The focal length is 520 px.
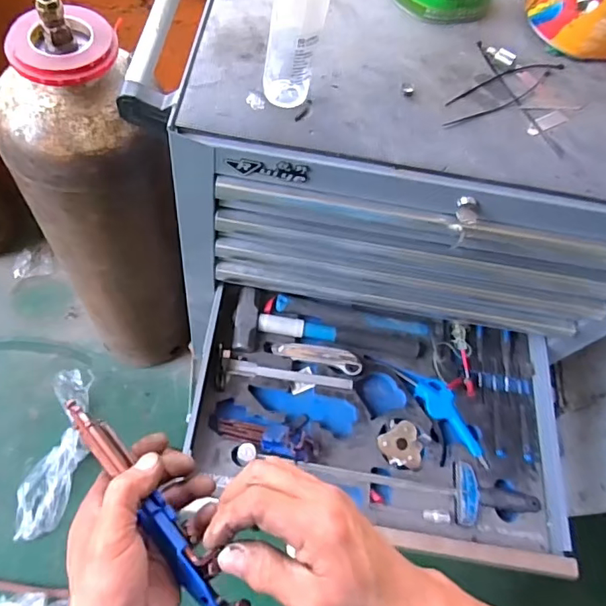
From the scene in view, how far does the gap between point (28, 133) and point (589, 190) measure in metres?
0.719

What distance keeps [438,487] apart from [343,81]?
0.646 metres

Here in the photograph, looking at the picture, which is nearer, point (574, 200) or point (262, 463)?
point (262, 463)

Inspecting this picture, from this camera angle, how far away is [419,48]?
69.4cm

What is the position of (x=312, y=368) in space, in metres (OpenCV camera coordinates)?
(0.014, 0.113, 0.937)

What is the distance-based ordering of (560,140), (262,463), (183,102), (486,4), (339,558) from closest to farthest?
(339,558)
(262,463)
(183,102)
(560,140)
(486,4)

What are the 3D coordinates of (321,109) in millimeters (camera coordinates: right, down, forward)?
(22, -235, 608)

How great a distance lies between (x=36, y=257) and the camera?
1.588 meters

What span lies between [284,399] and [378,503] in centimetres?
22.0

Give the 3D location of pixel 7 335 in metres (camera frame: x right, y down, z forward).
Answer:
(-0.881, 0.096, 1.491)

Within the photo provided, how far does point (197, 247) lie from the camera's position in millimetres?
795

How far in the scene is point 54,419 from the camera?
54.13 inches

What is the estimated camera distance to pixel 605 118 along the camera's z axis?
27.40 inches

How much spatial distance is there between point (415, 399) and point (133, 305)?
617 millimetres

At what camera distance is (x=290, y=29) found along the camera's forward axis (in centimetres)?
50.9

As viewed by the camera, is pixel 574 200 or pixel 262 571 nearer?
pixel 262 571

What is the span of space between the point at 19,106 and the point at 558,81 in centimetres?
74.3

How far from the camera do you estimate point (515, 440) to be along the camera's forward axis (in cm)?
94.1

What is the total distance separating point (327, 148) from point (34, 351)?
1.227 meters

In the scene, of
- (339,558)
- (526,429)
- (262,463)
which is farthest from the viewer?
(526,429)

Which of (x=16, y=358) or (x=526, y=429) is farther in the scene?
(x=16, y=358)

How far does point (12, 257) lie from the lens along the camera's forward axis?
5.233 feet

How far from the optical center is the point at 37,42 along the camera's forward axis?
2.101 feet
